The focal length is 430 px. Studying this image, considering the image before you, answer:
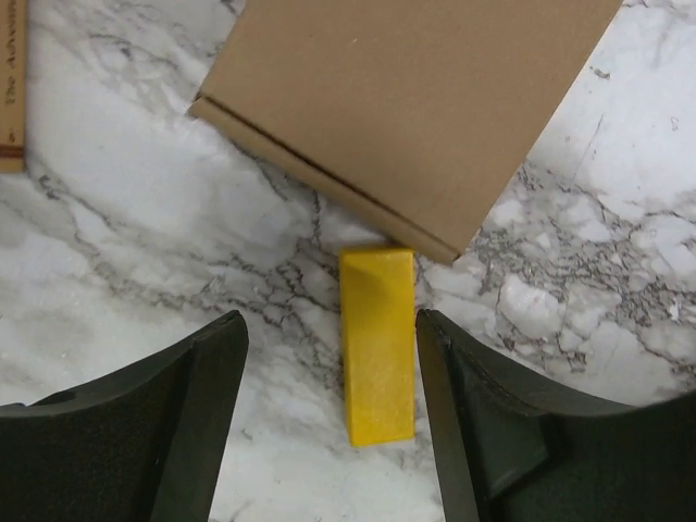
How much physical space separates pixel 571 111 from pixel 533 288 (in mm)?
81

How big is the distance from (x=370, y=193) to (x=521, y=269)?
0.106 m

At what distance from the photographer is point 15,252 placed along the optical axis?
0.521 ft

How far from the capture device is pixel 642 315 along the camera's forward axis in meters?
0.216

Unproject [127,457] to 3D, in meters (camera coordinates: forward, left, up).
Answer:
(0.069, 0.037, -0.031)

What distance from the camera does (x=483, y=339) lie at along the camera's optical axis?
202 mm

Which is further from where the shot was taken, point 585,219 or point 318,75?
point 585,219

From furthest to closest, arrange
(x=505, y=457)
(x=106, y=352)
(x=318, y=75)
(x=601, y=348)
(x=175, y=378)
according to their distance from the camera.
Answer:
1. (x=601, y=348)
2. (x=106, y=352)
3. (x=318, y=75)
4. (x=175, y=378)
5. (x=505, y=457)

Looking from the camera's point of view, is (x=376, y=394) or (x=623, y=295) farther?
(x=623, y=295)

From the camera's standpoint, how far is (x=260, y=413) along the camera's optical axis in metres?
0.190

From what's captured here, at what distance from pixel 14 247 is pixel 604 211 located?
9.83 inches

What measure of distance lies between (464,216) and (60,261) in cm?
15.1

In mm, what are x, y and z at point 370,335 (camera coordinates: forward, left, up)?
(175, -7, -28)

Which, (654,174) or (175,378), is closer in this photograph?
(175,378)

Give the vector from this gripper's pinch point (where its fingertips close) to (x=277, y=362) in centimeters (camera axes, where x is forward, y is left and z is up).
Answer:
(3.7, 2.5, -2.3)

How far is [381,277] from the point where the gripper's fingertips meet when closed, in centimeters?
3.2

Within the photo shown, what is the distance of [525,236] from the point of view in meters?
0.195

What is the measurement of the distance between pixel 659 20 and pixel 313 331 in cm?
20.3

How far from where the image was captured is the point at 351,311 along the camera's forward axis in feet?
0.565

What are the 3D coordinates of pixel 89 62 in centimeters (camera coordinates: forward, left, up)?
(15.0, 9.3, 7.3)

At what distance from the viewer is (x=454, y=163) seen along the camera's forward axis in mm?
128

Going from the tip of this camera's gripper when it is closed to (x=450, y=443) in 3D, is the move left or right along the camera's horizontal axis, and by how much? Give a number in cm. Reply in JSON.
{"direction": "right", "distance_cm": 3.1}

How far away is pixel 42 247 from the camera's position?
0.160 meters

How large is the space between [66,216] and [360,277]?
0.114 meters

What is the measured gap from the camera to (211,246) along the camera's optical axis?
0.561 feet

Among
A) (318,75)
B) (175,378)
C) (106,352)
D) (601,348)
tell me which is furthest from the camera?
(601,348)

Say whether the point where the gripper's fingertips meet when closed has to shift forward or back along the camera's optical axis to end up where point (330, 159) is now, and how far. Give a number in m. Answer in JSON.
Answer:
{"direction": "back", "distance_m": 0.028}
